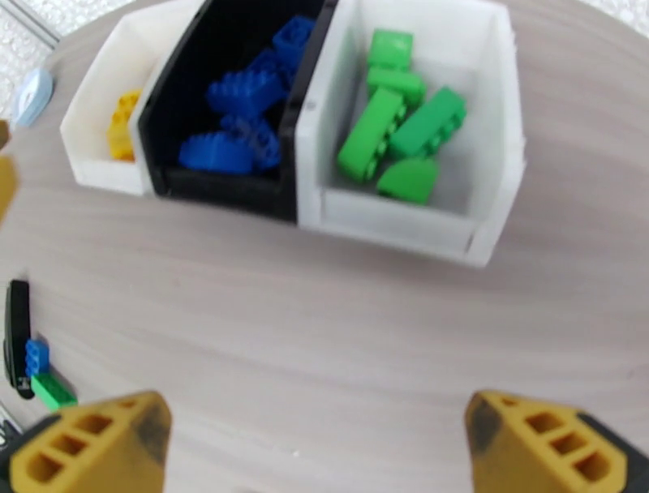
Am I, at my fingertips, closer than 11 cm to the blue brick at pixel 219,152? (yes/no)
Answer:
no
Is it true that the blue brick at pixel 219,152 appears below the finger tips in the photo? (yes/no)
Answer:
no
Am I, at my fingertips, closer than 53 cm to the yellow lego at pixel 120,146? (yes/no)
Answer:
yes
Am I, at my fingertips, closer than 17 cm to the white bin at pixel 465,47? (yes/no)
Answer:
no
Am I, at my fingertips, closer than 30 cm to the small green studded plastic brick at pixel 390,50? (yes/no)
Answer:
yes
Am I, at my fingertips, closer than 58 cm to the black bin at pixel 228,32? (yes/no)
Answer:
yes
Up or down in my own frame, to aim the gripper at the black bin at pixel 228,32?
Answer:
up
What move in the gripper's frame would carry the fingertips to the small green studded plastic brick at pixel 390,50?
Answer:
right 4.8 cm / up 11.6 cm / forward 20.2 cm
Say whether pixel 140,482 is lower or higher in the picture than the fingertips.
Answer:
lower
